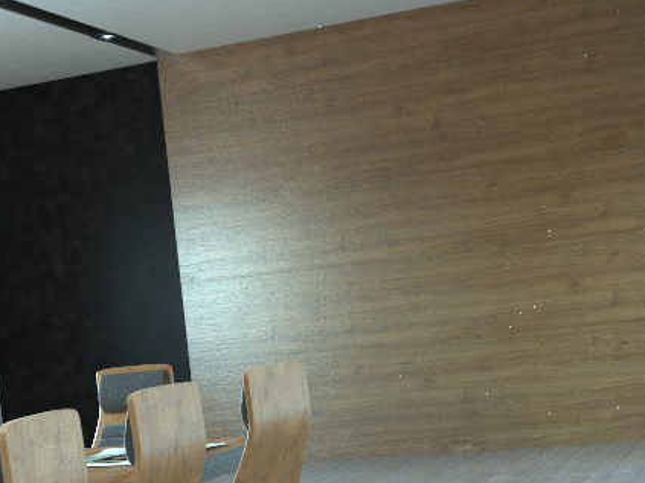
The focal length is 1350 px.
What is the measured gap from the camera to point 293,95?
38.7ft

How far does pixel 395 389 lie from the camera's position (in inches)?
450

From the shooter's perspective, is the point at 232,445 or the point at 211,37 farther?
the point at 211,37

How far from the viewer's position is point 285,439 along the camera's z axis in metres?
4.42

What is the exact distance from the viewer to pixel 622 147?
10860mm

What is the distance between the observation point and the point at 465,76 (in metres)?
11.3

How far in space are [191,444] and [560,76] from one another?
25.9 feet

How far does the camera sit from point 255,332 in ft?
38.9

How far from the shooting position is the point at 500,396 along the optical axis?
11142 millimetres

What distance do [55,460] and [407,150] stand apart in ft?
28.9

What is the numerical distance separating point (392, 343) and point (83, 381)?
3075 mm

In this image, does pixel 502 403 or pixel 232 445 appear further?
pixel 502 403

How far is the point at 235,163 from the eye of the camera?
39.2 feet

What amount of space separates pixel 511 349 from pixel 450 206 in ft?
4.23

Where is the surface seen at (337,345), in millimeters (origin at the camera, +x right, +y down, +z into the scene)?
(130, 895, 11613)

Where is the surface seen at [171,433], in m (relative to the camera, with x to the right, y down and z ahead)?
(-0.41, 0.52, 3.59)

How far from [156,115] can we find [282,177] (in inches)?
55.3

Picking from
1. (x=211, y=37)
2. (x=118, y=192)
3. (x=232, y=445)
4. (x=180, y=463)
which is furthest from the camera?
(x=118, y=192)

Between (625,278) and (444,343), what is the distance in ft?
5.16

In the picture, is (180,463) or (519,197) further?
(519,197)

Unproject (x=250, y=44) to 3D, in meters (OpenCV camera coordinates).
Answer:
(-0.63, -1.71, 11.92)

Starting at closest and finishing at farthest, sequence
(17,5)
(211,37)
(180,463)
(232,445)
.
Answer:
(180,463) → (232,445) → (17,5) → (211,37)

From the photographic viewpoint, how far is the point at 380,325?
452 inches
